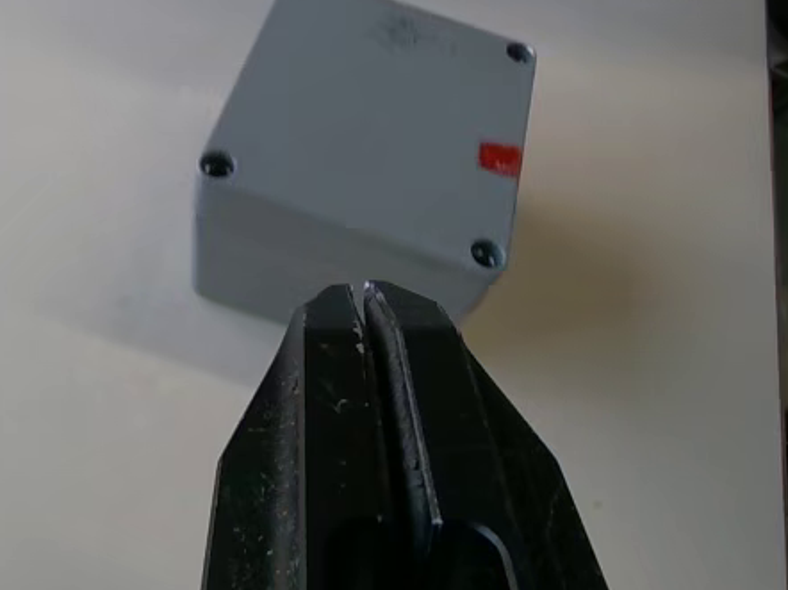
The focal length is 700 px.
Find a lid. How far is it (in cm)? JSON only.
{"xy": [382, 97], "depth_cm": 16.9}
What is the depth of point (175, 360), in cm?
18.4
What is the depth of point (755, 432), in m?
0.196
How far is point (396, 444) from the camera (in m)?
0.066
